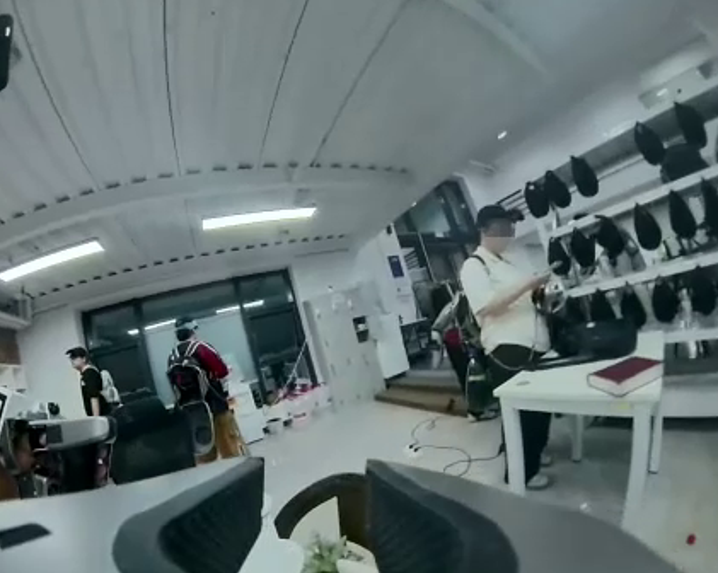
(1) How much distance separates the camera from the spot at [285, 152]? Answer in meters. Format: JSON
Solution: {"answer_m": 2.29}
(2) I'd like to know which is nearer the camera: the spot at [399, 341] or the spot at [103, 474]. Format: JSON
Solution: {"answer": "spot at [103, 474]"}
(3) From the spot at [125, 430], how far is the spot at [348, 531]? Answer in meters. Format: JSON
Solution: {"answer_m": 1.21}
(4) How far off is the spot at [125, 430] from whoever took this picture? Answer in meters. Format: JSON
Solution: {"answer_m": 0.85}
